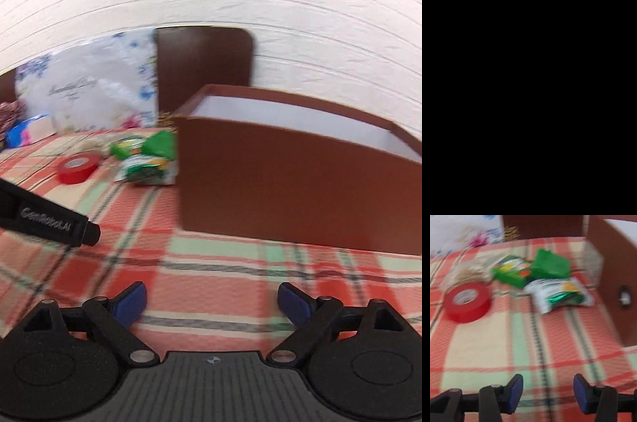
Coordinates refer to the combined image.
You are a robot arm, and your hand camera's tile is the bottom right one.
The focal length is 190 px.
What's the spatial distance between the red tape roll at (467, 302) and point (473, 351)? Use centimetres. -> approx. 7.6 cm
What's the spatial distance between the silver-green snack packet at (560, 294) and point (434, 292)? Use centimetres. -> approx. 22.6 cm
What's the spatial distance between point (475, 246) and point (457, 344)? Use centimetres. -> approx. 32.3 cm
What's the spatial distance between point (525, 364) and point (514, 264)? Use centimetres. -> approx. 17.6 cm
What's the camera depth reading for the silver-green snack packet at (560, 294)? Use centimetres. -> approx. 21.9 cm
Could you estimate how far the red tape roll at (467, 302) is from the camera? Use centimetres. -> approx. 24.8 cm
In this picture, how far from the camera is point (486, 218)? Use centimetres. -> approx. 40.1 cm
